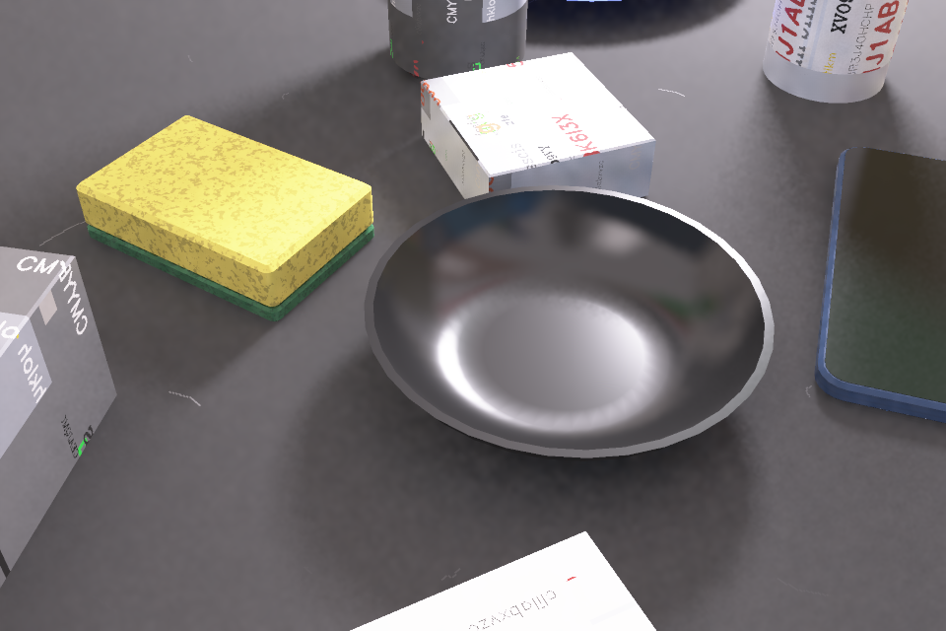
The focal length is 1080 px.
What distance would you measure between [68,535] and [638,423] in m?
0.17

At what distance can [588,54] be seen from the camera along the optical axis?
0.53 meters

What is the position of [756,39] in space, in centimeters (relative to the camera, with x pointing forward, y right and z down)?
(54.8, 14.4, -14.0)

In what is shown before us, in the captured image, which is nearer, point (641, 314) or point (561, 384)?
point (561, 384)

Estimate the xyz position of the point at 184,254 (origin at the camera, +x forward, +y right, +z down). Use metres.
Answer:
(0.390, -0.104, -0.022)

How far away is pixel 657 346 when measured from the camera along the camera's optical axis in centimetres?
37.2

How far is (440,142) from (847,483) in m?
0.21

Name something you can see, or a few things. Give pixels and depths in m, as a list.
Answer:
- sponge (229, 215): 0.391 m

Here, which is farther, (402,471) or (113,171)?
(113,171)

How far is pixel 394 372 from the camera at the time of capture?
330 mm

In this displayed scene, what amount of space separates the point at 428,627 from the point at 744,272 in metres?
0.21

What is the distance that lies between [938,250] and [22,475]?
1.072ft

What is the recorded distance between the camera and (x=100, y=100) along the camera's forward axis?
0.50m

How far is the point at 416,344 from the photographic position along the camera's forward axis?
1.187ft

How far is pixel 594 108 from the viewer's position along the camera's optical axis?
0.44 m

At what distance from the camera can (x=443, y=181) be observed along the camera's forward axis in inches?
17.78

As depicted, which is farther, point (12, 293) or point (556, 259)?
point (556, 259)

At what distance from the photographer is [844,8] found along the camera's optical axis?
0.47m
